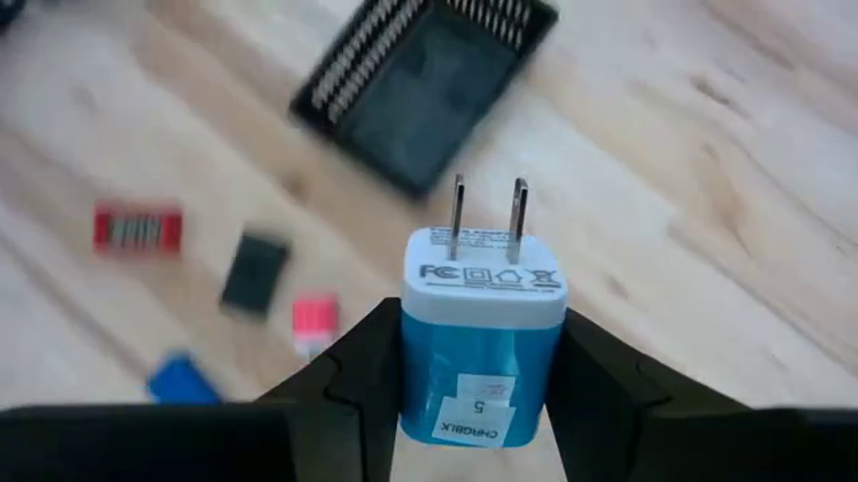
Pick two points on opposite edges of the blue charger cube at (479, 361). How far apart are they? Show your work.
True size ≈ 4.6 cm
Edges: (474, 445), (489, 229)
Size in the image = √((489 − 474)² + (445 − 229)²) = 217 px
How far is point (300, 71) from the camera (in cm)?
34.4
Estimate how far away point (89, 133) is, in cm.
35.9
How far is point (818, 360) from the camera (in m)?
0.30
